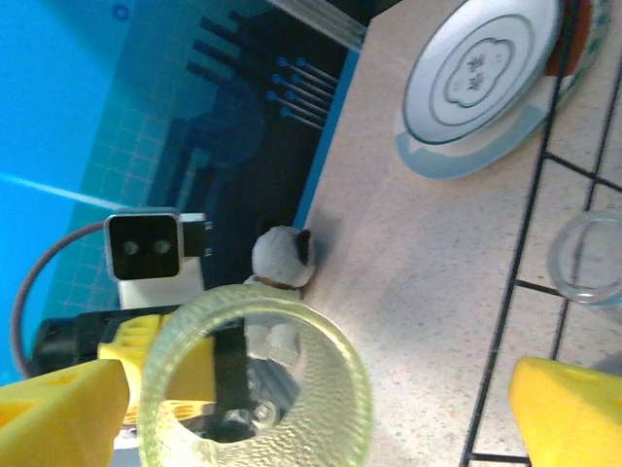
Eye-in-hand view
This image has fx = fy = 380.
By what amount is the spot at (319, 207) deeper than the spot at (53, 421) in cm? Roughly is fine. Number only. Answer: 68
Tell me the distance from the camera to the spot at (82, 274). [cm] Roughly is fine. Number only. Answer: 69
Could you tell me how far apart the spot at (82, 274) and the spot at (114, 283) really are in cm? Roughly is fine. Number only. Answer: 6
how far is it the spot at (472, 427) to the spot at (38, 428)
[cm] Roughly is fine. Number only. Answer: 23
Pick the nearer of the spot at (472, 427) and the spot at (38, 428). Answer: spot at (38, 428)
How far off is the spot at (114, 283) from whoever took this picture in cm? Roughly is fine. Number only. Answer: 71
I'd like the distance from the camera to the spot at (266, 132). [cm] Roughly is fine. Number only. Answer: 80
